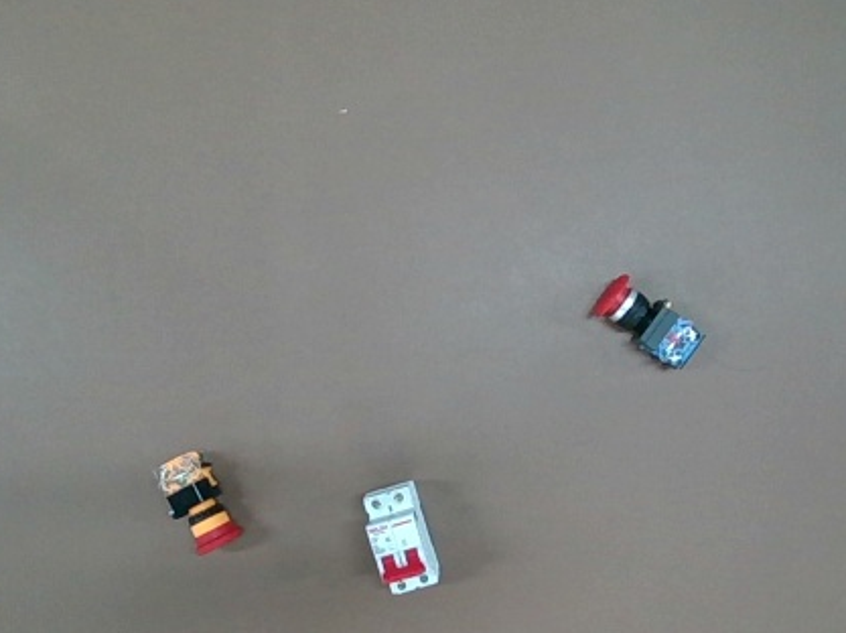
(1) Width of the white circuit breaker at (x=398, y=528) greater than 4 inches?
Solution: No
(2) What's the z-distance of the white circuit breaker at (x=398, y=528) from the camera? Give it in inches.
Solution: About 22.2 inches
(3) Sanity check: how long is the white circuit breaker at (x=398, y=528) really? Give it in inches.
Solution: About 3.0 inches
